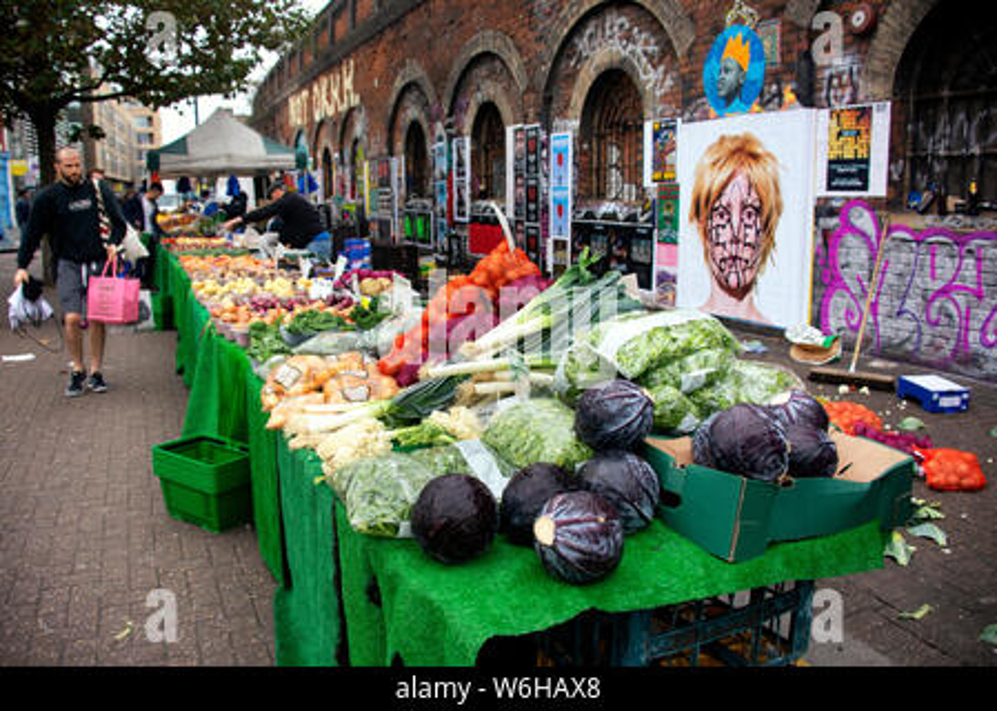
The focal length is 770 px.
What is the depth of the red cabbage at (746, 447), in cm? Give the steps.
Edge pixels: (691, 443), (787, 443)
Actual size ≈ 25.5 cm
Size in the image = 787 − 691 = 96 px
Depth = focal length × actual size ÷ size in the image = 770 × 25.5 ÷ 96 = 204.5 cm
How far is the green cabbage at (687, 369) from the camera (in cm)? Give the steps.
Edge pixels: (649, 388), (734, 353)
Actual size ≈ 30.7 cm
Size in the image = √((734 − 649)² + (388 − 353)²) = 92 px
Depth = focal length × actual size ÷ size in the image = 770 × 30.7 ÷ 92 = 256.9 cm
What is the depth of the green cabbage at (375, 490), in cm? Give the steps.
Edge pixels: (330, 476), (435, 476)
Actual size ≈ 30.3 cm
Size in the image = 435 − 330 = 105 px
Depth = focal length × actual size ÷ size in the image = 770 × 30.3 ÷ 105 = 222.2 cm
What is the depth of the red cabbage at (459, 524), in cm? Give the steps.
Edge pixels: (453, 473), (453, 564)
Actual size ≈ 23.9 cm
Size in the image = 564 − 473 = 91 px
Depth = focal length × actual size ÷ size in the image = 770 × 23.9 ÷ 91 = 202.2 cm
